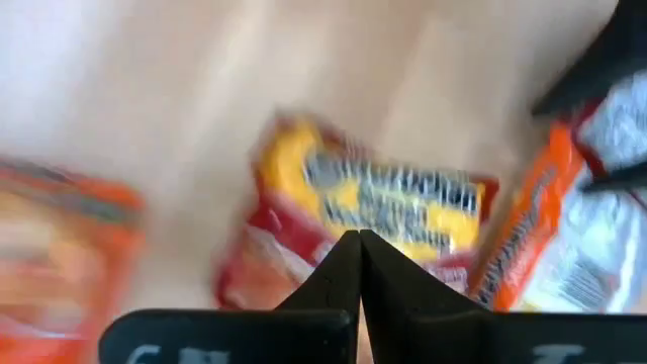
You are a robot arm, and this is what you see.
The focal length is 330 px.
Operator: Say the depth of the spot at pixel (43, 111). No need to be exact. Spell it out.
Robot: fourteen centimetres
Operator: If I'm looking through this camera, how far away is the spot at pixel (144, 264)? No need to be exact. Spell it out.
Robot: fifteen centimetres
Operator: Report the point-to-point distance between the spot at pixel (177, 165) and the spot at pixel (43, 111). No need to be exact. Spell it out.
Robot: six centimetres
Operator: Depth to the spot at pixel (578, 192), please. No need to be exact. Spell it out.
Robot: eighteen centimetres
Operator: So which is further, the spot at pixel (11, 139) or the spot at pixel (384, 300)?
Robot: the spot at pixel (11, 139)
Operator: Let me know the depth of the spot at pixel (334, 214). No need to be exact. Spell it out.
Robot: eighteen centimetres
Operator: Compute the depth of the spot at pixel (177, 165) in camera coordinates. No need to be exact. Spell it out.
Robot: fifteen centimetres
